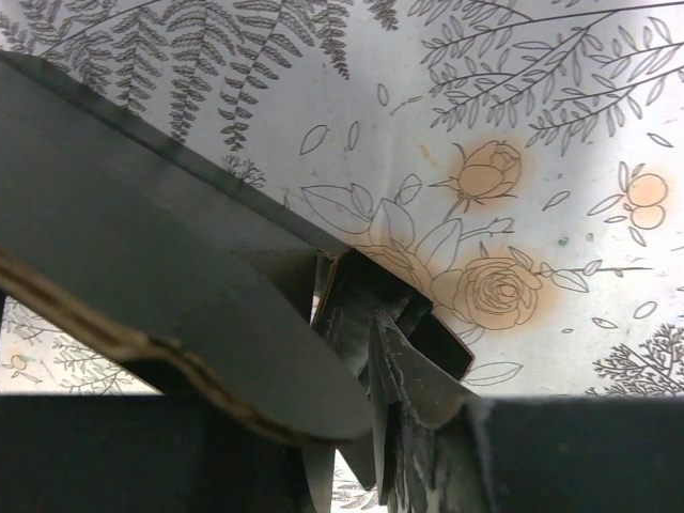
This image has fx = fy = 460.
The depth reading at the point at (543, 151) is 13.2 centimeters.
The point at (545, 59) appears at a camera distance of 12.5 centimeters.
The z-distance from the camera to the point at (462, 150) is 13.8 centimeters.
